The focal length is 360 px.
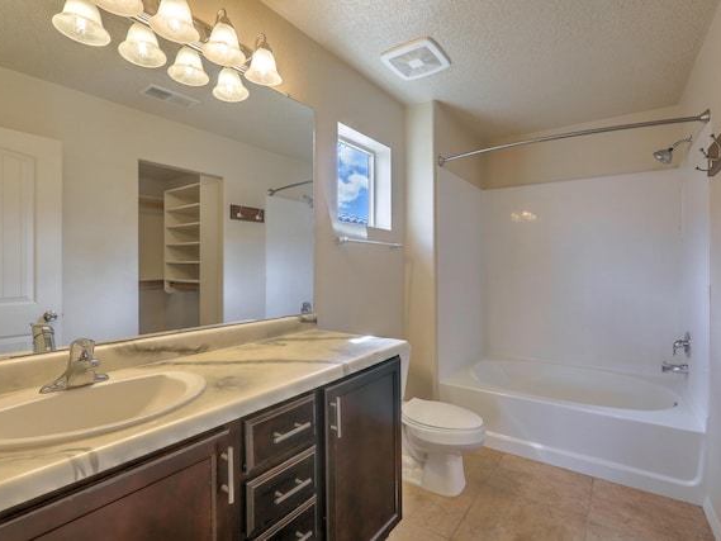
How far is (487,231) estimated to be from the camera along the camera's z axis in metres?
3.34

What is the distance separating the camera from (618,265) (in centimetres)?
279

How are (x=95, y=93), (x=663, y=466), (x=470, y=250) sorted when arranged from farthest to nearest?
(x=470, y=250) > (x=663, y=466) > (x=95, y=93)

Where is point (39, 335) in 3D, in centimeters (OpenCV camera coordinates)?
(-91, 18, 105)

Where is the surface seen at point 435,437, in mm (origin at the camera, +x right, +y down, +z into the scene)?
(389, 865, 1856)

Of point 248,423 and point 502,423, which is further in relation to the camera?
point 502,423

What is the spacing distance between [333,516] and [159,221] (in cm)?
118

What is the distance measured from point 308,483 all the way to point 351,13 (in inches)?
75.5

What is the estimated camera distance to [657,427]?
189 cm

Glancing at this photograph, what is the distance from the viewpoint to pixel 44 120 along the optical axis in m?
1.06

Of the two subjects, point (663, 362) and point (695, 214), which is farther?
point (663, 362)

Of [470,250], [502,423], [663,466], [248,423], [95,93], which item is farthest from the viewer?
[470,250]

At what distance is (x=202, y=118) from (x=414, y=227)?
153cm

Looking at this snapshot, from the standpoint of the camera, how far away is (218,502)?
33.9 inches

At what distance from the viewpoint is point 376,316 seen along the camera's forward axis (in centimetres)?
231

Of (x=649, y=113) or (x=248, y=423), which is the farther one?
(x=649, y=113)

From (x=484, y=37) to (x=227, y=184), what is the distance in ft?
4.85

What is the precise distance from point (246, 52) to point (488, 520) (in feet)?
7.88

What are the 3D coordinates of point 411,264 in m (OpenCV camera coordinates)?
(0.36, -0.05, 2.56)

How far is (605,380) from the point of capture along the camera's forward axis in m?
2.74

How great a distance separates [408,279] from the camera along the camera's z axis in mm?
2567

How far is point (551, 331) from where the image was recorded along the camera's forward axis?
305 cm

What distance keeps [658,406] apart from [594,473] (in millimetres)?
854
